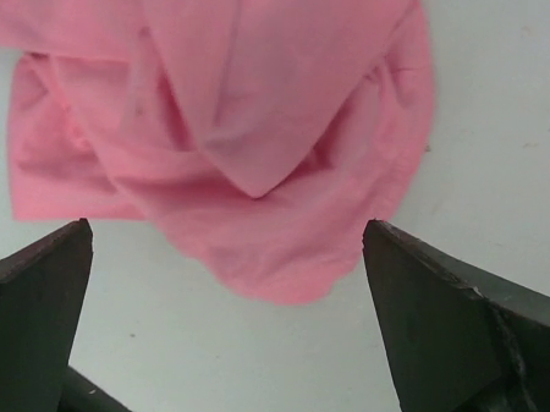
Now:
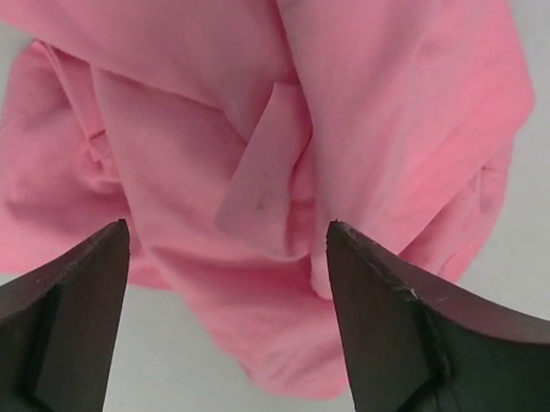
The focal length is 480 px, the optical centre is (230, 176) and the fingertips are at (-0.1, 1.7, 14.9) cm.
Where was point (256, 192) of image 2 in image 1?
[132, 102]
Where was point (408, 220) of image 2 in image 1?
[310, 120]
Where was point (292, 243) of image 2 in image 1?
[180, 140]
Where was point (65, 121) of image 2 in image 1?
[45, 100]
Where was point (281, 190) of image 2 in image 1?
[152, 98]
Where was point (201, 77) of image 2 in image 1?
[109, 43]
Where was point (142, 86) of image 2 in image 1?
[82, 61]
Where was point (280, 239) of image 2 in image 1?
[167, 135]
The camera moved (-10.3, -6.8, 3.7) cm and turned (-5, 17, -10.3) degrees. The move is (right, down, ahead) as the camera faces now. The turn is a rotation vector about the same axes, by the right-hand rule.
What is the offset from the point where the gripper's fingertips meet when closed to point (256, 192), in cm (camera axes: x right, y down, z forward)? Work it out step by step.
Same point in image 1: (132, 102)
Lens distortion: small
With the camera's turn undone = (132, 102) rotated by (5, -17, 10.3) degrees = (-12, 15)
Parallax in x = -12 - 256 = -268 px
Pixels from centre = -12 - 230 = -242 px
Depth = (focal length · move right - pixels from centre · move ahead) / parallax = (480 · (-10.3) - (-242) · 3.7) / (-268) = (-4944 - (-895.4)) / (-268) = -4048.6 / (-268) = 15.1 cm
Right of the camera = (x - centre x) · depth / focal length = (256 - 230) · 15.1 / 480 = 0.8 cm
Down from the camera = (y - centre y) · depth / focal length = (192 - 176) · 15.1 / 480 = 0.5 cm
From the fingertips = (right, down, depth) - fingertips = (0.8, 0.5, 15.1) - (-0.1, 1.7, 14.9) = (0.9, -1.2, 0.2) cm
If I closed now, would that point be between the fingertips? maybe
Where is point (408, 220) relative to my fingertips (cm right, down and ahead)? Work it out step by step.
Same point in image 1: (310, 120)
Lens distortion: small
With the camera's turn undone = (310, 120) rotated by (5, -17, 10.3) degrees = (180, 80)
Parallax in x = 180 - 408 = -228 px
Pixels from centre = 180 - 230 = -50 px
Depth = (focal length · move right - pixels from centre · move ahead) / parallax = (480 · (-10.3) - (-50) · 3.7) / (-228) = (-4944 - (-185)) / (-228) = -4759 / (-228) = 20.9 cm
Right of the camera = (x - centre x) · depth / focal length = (408 - 230) · 20.9 / 480 = 7.8 cm
Down from the camera = (y - centre y) · depth / focal length = (220 - 176) · 20.9 / 480 = 1.9 cm
From the fingertips = (right, down, depth) - fingertips = (7.8, 1.9, 20.9) - (-0.1, 1.7, 14.9) = (7.9, 0.2, 6.0) cm
If I closed now, would that point be between the fingertips? no
